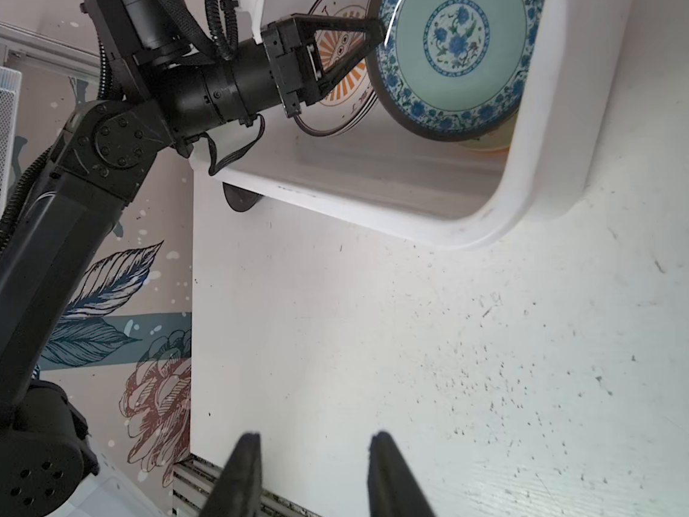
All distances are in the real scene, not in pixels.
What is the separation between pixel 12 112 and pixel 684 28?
2.816 feet

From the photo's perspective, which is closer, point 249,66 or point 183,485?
point 249,66

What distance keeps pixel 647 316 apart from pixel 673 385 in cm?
3.9

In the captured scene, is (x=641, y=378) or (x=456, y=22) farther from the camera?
(x=456, y=22)

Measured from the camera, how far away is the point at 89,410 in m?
0.716

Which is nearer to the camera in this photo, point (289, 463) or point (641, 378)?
point (641, 378)

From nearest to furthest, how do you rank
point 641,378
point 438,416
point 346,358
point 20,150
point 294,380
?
1. point 641,378
2. point 438,416
3. point 346,358
4. point 294,380
5. point 20,150

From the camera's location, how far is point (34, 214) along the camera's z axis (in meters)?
0.268

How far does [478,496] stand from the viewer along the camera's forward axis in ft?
1.190

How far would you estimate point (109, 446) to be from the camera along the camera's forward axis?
28.87 inches

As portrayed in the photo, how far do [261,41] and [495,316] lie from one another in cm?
28.5

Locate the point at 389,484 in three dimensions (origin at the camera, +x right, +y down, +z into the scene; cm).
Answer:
(0.8, 3.9, 8.1)

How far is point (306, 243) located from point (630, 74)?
0.367 m

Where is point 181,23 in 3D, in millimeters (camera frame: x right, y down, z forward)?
(-127, -171, 294)

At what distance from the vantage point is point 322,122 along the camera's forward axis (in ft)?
1.587

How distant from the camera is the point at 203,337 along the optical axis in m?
0.745

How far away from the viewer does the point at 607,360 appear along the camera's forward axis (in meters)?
0.299

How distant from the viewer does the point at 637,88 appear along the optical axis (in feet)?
0.934

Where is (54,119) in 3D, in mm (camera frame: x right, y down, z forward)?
(-552, -247, 714)

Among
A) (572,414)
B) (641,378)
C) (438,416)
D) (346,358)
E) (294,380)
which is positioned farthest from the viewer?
(294,380)

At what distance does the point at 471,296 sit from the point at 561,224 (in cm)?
9.2

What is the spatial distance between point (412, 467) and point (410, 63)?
349 millimetres

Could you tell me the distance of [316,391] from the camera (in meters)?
0.512
